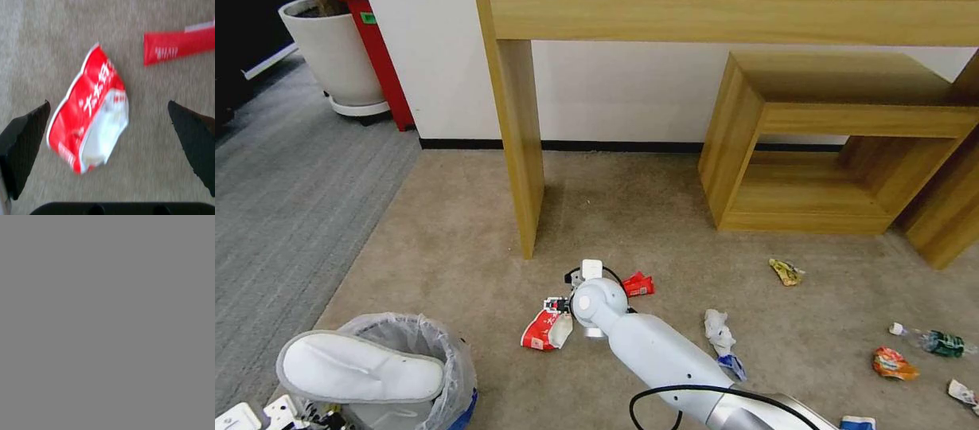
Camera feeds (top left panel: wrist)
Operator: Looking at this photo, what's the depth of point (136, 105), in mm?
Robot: Maybe 256 mm.
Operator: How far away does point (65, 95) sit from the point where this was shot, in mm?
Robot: About 284 mm.
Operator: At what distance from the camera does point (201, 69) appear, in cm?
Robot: It's roughly 24.4 cm from the lens.
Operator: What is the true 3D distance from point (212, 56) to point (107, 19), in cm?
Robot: About 18.8 cm.
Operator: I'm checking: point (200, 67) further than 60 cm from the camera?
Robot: nope
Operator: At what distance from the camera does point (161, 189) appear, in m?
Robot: Its depth is about 0.238 m.
